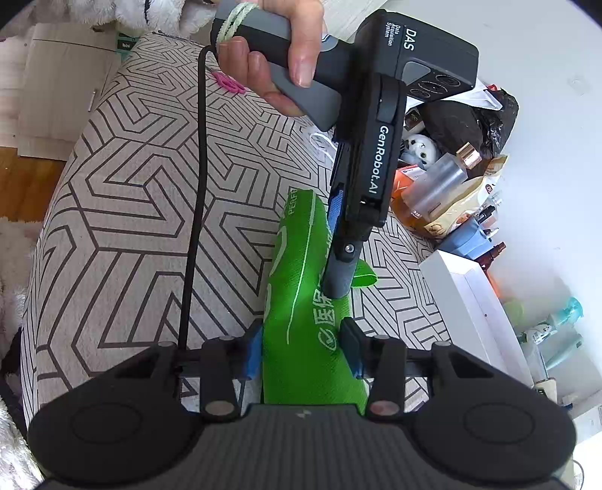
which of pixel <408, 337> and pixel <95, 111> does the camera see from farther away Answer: pixel <408, 337>
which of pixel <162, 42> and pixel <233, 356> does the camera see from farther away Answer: pixel <162, 42>
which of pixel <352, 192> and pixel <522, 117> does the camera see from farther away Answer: pixel <522, 117>
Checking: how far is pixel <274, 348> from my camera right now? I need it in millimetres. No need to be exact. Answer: 129
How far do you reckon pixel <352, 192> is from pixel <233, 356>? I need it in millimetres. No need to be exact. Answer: 89
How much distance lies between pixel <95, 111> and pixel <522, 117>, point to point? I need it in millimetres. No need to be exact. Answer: 799
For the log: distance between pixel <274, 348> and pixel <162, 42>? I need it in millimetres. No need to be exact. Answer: 546
